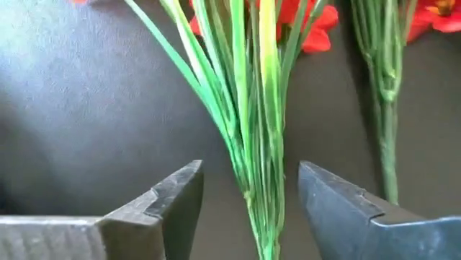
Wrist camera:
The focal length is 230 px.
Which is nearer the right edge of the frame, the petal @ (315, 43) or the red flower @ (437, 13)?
the red flower

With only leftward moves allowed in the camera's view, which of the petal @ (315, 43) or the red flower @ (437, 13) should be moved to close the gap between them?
the red flower

